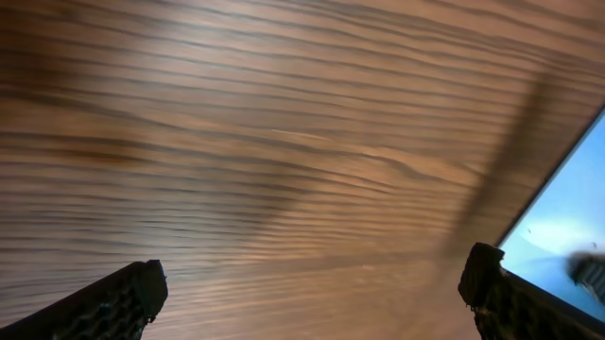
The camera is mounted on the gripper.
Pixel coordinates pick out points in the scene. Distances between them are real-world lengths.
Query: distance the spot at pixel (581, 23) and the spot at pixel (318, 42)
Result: 20.9 cm.
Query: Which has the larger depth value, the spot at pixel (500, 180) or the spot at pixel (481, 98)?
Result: The spot at pixel (500, 180).
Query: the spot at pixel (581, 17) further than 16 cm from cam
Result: Yes.
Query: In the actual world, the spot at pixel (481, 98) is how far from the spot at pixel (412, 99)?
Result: 6.1 cm.
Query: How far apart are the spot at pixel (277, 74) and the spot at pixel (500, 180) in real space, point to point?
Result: 21.4 cm.
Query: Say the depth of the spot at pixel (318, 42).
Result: 13.1 cm.
